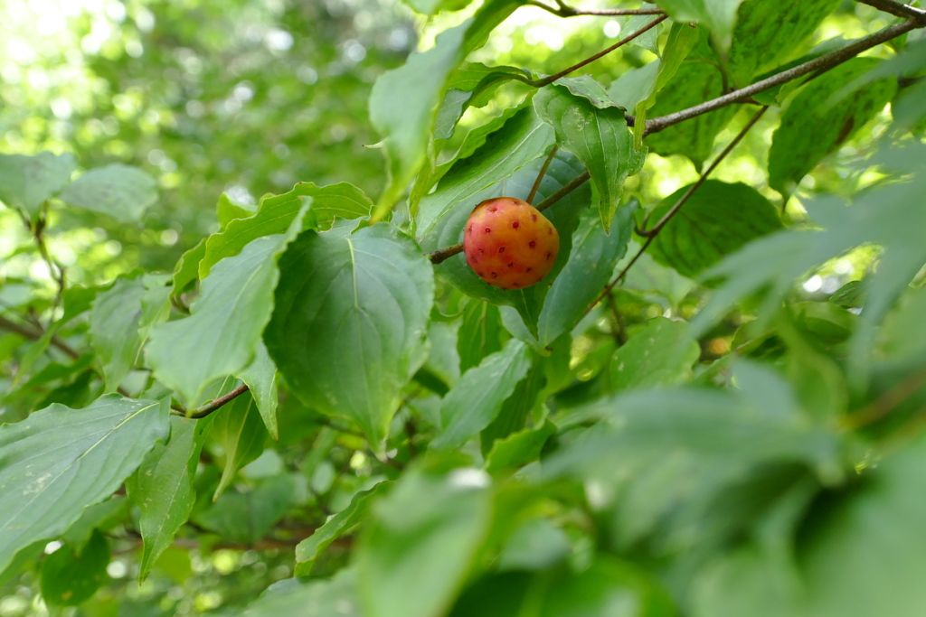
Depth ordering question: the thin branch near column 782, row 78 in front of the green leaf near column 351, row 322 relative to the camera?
no
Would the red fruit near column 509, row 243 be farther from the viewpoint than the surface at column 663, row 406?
yes
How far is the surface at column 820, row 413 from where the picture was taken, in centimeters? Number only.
11.0
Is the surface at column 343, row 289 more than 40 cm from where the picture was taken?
no
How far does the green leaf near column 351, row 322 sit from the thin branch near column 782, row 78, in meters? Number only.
0.119
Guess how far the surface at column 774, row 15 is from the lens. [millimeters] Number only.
235
